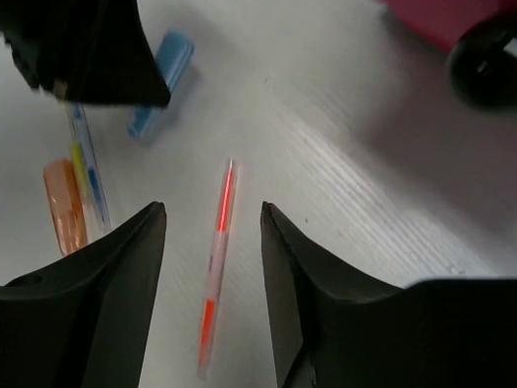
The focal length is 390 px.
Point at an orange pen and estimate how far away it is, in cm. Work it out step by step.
Pixel: (225, 210)
Endpoints: (199, 377), (232, 161)
Size in the image = √((232 − 199)² + (377 − 161)²) = 219 px
Actual size ≈ 15.5 cm
Distance from the camera = focal length × actual size ÷ size in the image = 390 × 15.5 ÷ 219 = 27.6 cm
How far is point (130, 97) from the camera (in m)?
0.257
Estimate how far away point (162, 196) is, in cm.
30.7
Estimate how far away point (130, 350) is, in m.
0.099
